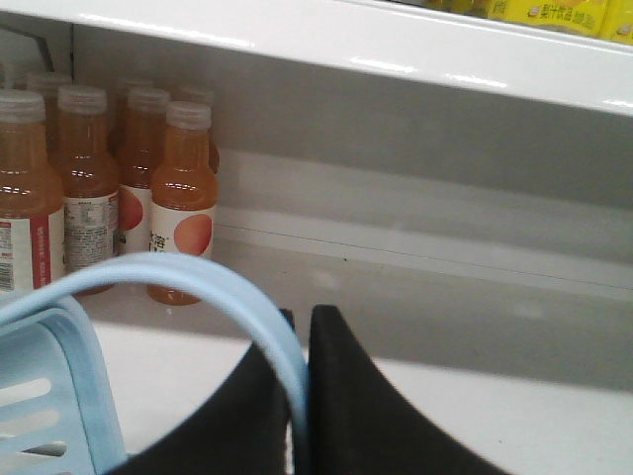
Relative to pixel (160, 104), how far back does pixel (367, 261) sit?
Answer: 157 millimetres
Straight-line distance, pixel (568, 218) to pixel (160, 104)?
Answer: 519 millimetres
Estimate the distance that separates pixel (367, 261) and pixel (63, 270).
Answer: 360 millimetres
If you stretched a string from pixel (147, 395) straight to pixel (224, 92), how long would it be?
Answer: 348 millimetres
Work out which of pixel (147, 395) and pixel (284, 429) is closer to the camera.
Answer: pixel (284, 429)
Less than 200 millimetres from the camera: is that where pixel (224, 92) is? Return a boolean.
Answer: false
